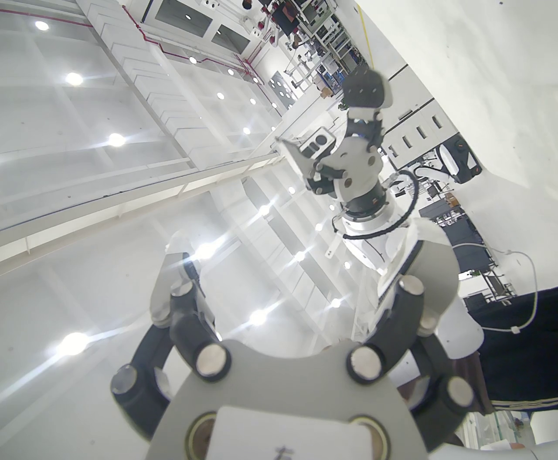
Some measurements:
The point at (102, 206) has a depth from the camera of 235.5 centimeters.
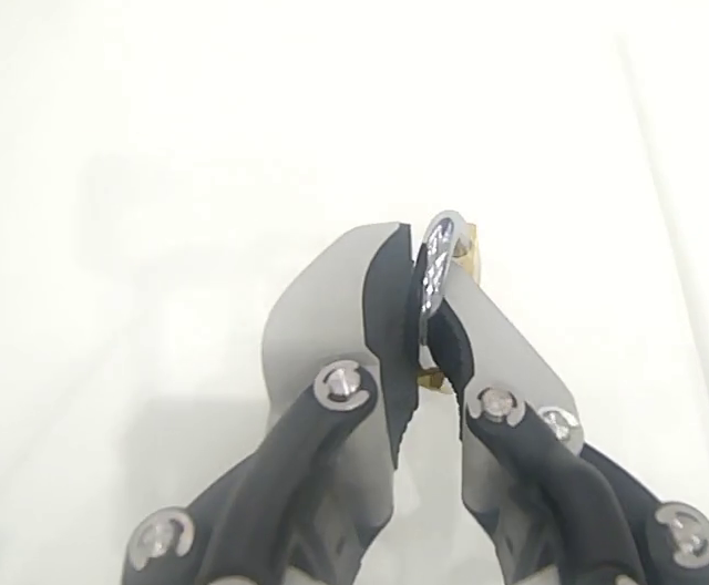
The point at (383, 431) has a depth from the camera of 9.5 centimeters.
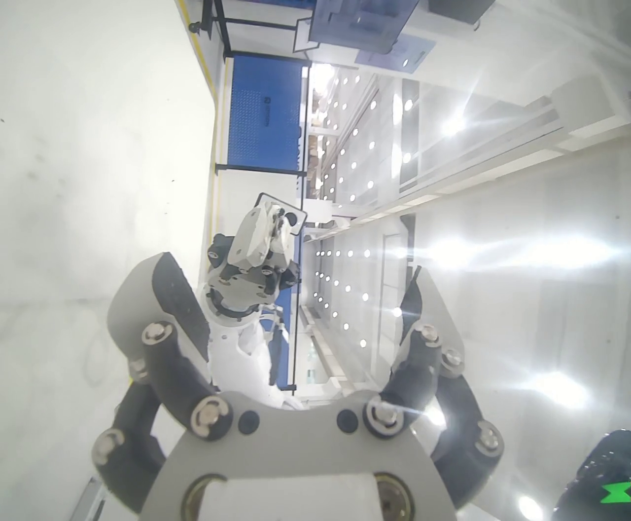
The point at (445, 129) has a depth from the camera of 390.4 centimeters.
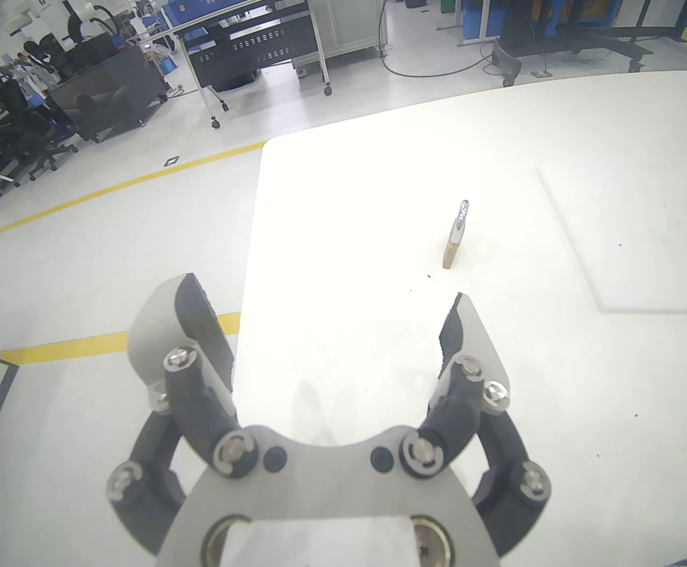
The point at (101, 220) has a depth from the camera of 193.0 centimeters.
